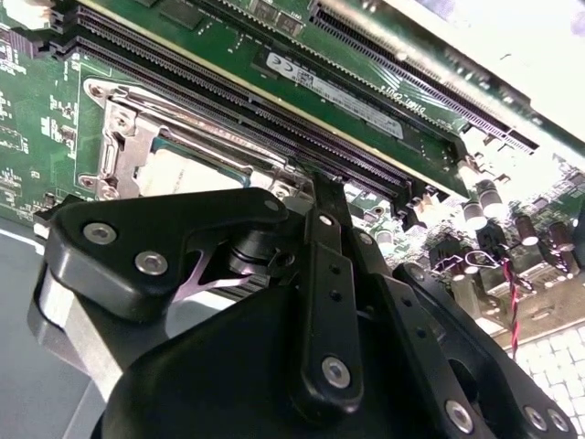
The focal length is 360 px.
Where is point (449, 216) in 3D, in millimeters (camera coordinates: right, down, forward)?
(71, 0, 163)

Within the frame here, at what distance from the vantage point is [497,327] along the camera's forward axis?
173mm

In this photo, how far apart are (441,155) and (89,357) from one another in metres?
0.114

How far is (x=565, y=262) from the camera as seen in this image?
15.8 centimetres

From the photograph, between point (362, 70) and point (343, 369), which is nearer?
point (343, 369)

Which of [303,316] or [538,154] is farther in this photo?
[538,154]

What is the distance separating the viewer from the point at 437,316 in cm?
10.5

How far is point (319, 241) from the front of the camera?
4.03 inches

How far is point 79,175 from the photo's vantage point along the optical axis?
173 millimetres

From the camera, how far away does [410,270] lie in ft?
0.392

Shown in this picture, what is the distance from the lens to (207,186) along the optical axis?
157 mm

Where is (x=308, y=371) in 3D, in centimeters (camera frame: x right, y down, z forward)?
(0.3, 2.6, 6.1)

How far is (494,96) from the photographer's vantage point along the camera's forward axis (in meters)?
0.049

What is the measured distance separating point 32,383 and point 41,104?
131 mm

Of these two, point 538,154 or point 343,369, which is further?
point 538,154

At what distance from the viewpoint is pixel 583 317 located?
5.78 inches

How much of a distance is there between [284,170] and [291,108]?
5.8 cm

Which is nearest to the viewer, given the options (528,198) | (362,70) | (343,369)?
(343,369)

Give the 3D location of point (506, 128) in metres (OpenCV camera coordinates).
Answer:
(0.071, -0.029, 0.118)

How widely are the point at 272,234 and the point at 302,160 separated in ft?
0.172

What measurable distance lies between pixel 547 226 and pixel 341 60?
0.390ft

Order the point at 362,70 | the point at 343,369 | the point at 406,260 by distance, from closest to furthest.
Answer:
the point at 343,369 < the point at 362,70 < the point at 406,260

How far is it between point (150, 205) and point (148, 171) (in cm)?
7.5
